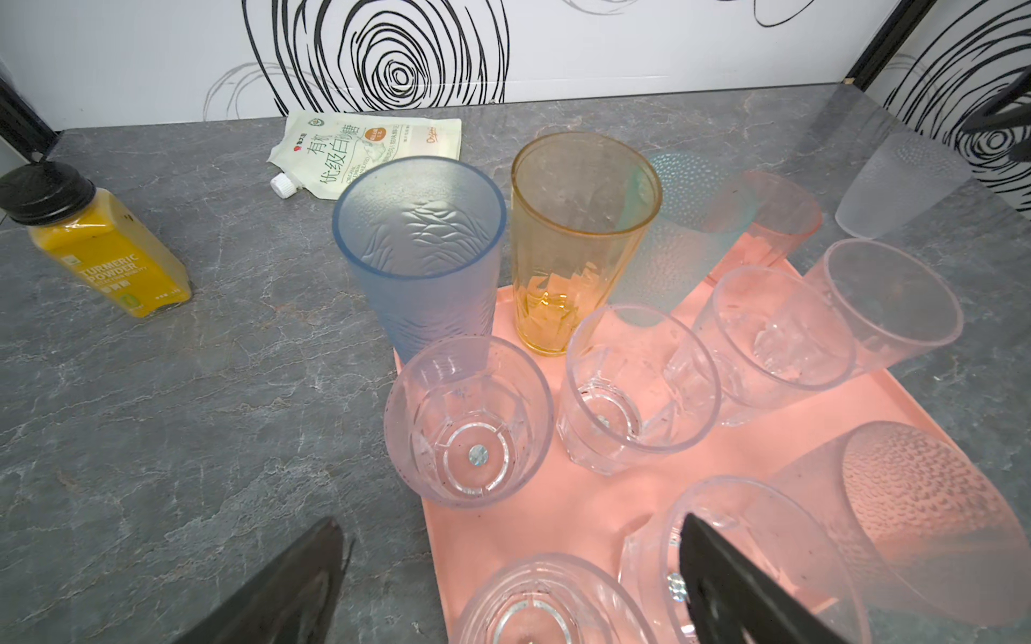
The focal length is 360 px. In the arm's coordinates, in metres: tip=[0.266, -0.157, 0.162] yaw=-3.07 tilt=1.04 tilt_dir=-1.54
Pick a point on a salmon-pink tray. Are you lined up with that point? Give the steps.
Salmon-pink tray: pixel (574, 513)
Where the gripper would land if lowered vertically: (489, 561)
Error right in the image ≈ 0.056 m
Error up in the image ≈ 0.025 m
Image right, in the arm's axes = (cos(yaw), sin(yaw)) = (cos(-3.07), sin(-3.07)) = (-0.997, -0.072)
Image up, in the arm's axes = (-sin(yaw), cos(yaw)) = (0.072, -0.997)
Move = error right · image right + error up · image up = 0.056 · (-0.997, -0.072) + 0.025 · (0.072, -0.997) = (-0.054, -0.029) m
New position = tip + move = (0.266, -0.157) + (-0.054, -0.029) = (0.212, -0.186) m
Distance to move = √((-0.054)² + (-0.029)²) = 0.061 m
Lined up (within 0.02 m)? 0.061 ≥ 0.02, so no
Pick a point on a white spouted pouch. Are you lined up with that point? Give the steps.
White spouted pouch: pixel (331, 146)
Where the gripper would land if lowered vertically: (489, 561)
Error right in the image ≈ -0.188 m
Error up in the image ≈ 0.370 m
Image right, in the arm's axes = (cos(yaw), sin(yaw)) = (cos(-3.07), sin(-3.07)) = (-0.997, -0.072)
Image up, in the arm's axes = (-sin(yaw), cos(yaw)) = (0.072, -0.997)
Move = error right · image right + error up · image up = -0.188 · (-0.997, -0.072) + 0.370 · (0.072, -0.997) = (0.214, -0.355) m
New position = tip + move = (0.266, -0.157) + (0.214, -0.355) = (0.480, -0.512) m
Distance to move = √(0.214² + (-0.355)²) = 0.415 m
Lined up (within 0.02 m)? 0.415 ≥ 0.02, so no
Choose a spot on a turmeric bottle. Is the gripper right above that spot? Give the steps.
Turmeric bottle: pixel (84, 229)
Where the gripper would land if lowered vertically: (489, 561)
Error right in the image ≈ -0.271 m
Error up in the image ≈ 0.171 m
Image right, in the arm's axes = (cos(yaw), sin(yaw)) = (cos(-3.07), sin(-3.07)) = (-0.997, -0.072)
Image up, in the arm's axes = (-sin(yaw), cos(yaw)) = (0.072, -0.997)
Move = error right · image right + error up · image up = -0.271 · (-0.997, -0.072) + 0.171 · (0.072, -0.997) = (0.282, -0.151) m
New position = tip + move = (0.266, -0.157) + (0.282, -0.151) = (0.548, -0.308) m
Distance to move = √(0.282² + (-0.151)²) = 0.320 m
Lined up (within 0.02 m)? 0.320 ≥ 0.02, so no
